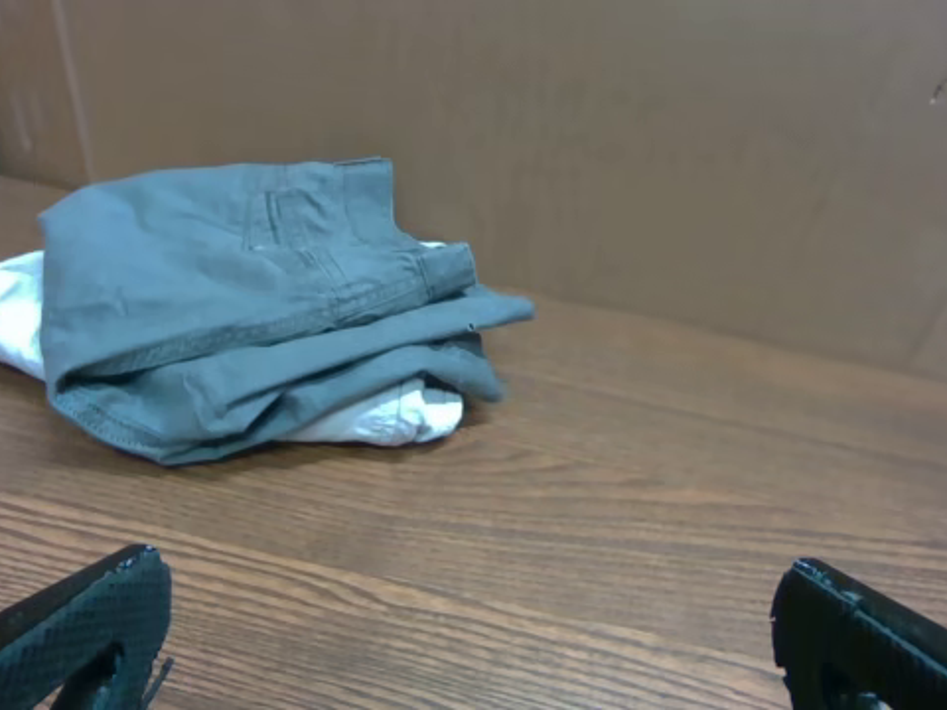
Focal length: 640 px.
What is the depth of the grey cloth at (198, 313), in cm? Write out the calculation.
Real span ~ 25.6 cm
Edges: (39, 336), (475, 274)
Span in pixels = sqrt((475 - 39)**2 + (336 - 274)**2) = 440 px
Distance = focal length * real span / span in pixels = 640 * 25.6 / 440 = 37.2 cm
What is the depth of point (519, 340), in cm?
53.1
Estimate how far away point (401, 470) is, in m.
0.368
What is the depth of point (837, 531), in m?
0.389
